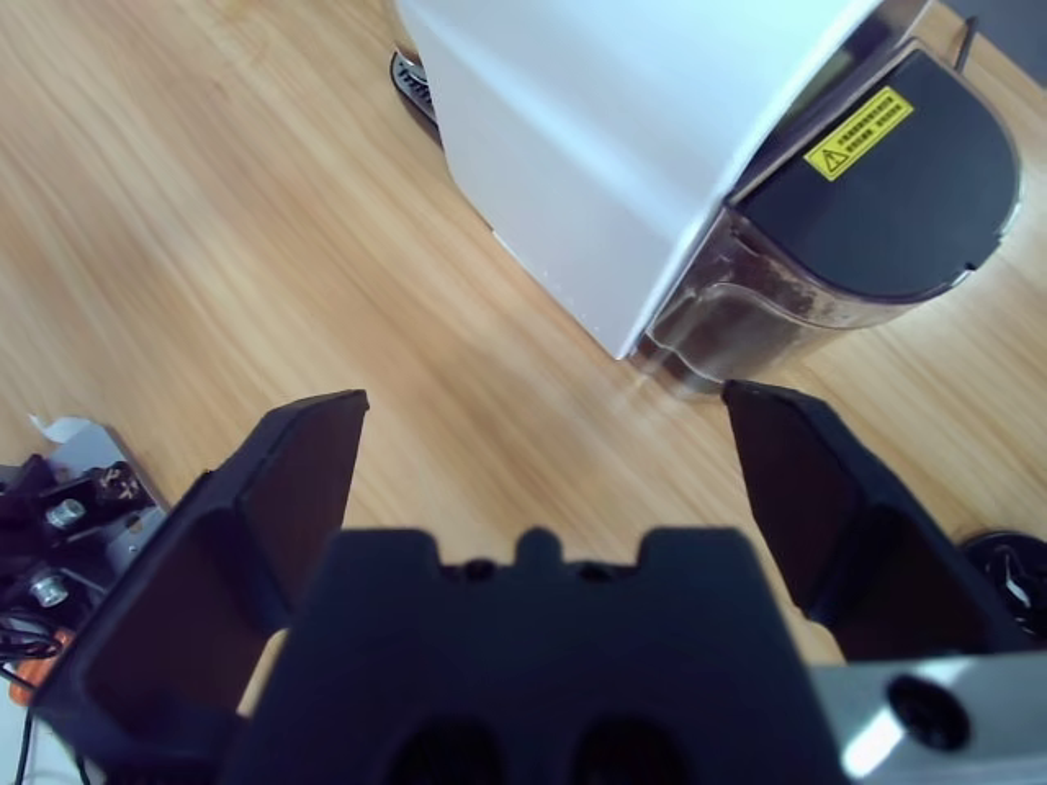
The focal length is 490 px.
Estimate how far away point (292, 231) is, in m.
0.34
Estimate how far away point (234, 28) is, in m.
0.37
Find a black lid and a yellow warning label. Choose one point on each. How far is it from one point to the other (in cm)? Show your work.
Black lid: at (892, 224), depth ~ 15.6 cm
Yellow warning label: at (885, 110), depth ~ 16.4 cm
Gap across the image ~ 4.4 cm
Depth gap = 16.4 - 15.6 = 0.8 cm
Total distance = sqrt(gap across the image**2 + depth gap**2) = sqrt(4.4**2 + 0.8**2) = 4.5 cm
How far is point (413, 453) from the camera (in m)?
0.31
